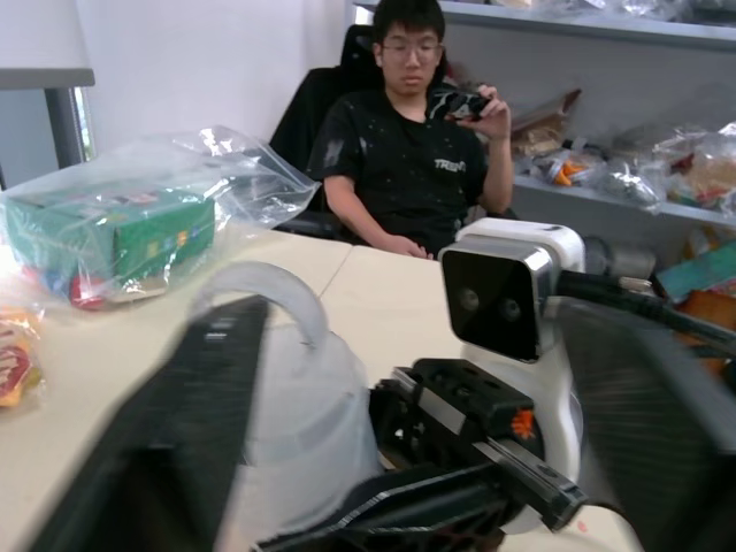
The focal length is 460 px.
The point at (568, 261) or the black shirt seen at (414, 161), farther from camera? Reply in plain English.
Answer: It would be the black shirt seen at (414, 161).
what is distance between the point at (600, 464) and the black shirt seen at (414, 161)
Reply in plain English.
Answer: roughly 105.1 cm
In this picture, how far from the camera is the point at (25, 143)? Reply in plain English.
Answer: The point at (25, 143) sits about 82.7 cm away.
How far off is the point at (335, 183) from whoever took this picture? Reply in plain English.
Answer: I'd say 107.0 cm.
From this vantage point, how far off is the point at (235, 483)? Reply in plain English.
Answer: Depth: 7.5 cm.
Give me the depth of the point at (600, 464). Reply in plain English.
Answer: Looks like 8.1 cm.
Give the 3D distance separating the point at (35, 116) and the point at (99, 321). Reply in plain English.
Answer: Looks like 61.5 cm.
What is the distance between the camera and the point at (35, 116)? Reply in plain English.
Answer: Roughly 80.9 cm.
